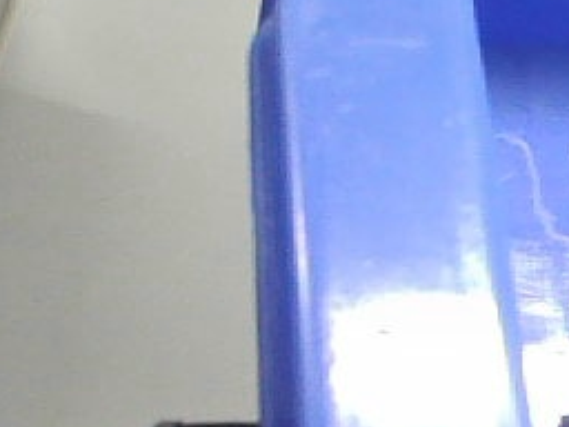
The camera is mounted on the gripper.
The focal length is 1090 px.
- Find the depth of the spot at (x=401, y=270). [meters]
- 0.100 m
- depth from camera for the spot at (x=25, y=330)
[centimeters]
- 139.4 cm
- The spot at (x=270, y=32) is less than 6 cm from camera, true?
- no
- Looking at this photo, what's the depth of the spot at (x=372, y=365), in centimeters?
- 9.5 cm
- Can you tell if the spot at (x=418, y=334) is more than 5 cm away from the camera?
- yes
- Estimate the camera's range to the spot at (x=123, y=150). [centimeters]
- 151.2 cm
